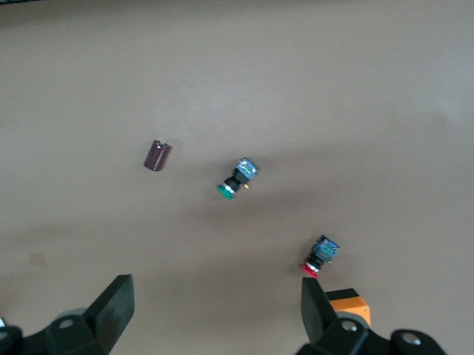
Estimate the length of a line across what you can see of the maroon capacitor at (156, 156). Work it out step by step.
Real size ≈ 5.6 cm
Edge pixels: (151, 170), (163, 141)
Apparent size = √((163 - 151)² + (170 - 141)²) = 31 px
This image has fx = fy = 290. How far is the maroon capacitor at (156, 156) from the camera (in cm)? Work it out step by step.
Depth = focal length × real size / apparent size = 290 × 5.6 / 31 = 52.4 cm
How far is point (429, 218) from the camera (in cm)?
56.8
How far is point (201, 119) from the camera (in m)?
0.523
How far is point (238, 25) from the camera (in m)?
0.499
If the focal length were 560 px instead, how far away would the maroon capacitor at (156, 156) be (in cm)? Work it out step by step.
Depth = focal length × real size / apparent size = 560 × 5.6 / 31 = 101.2 cm
